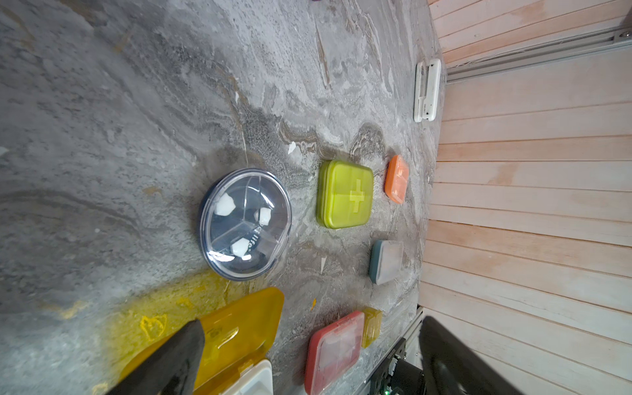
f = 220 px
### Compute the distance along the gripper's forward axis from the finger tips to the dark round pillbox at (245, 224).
7.4 cm

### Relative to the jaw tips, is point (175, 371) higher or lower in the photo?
lower

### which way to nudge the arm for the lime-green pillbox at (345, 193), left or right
right

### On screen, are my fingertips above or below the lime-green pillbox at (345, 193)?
below

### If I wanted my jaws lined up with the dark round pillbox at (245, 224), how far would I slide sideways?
4.7 cm to the left

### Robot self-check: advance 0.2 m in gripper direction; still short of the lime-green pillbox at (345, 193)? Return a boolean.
false

